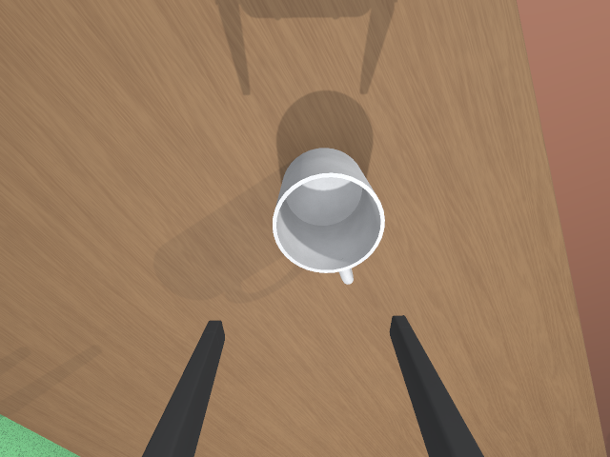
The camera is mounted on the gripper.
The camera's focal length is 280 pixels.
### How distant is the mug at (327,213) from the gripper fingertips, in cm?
I estimate 17.2 cm.

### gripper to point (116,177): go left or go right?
It's left for point (116,177).

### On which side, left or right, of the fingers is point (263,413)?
For point (263,413), it's left.

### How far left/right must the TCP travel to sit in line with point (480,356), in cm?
Best guess: 25.3 cm right.

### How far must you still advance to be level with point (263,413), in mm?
165 mm in the pointing direction.

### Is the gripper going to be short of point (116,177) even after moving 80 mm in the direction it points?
yep

